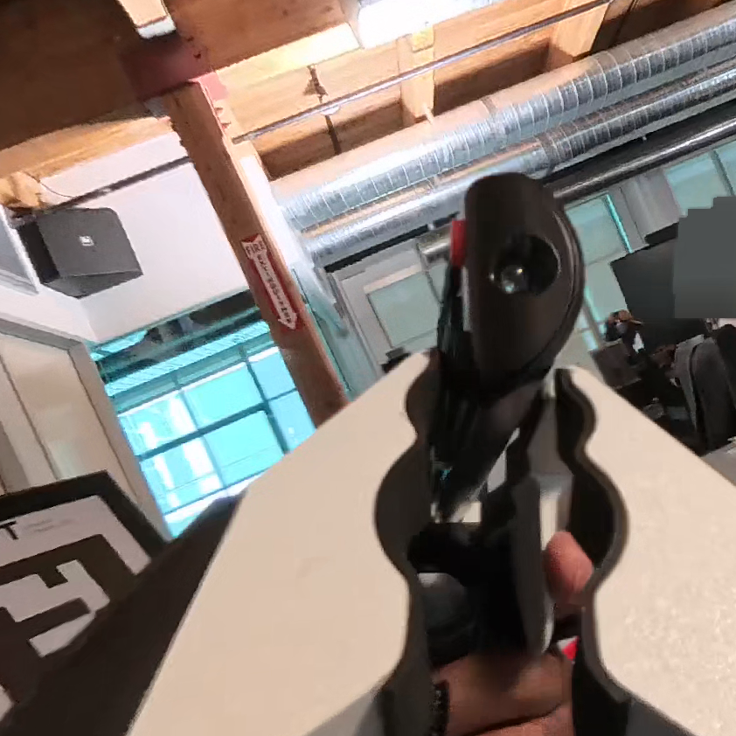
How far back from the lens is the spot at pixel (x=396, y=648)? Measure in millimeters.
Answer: Looks like 73 mm.
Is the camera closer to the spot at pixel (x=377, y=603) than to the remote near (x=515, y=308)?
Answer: Yep.
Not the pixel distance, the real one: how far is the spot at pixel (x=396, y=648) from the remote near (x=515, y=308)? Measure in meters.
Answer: Close to 0.069 m.
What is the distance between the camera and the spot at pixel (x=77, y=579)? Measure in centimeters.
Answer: Estimated at 70.7 cm.
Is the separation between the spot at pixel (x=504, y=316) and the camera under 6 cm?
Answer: Nope.
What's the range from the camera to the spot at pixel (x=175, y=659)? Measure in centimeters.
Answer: Estimated at 7.6 cm.
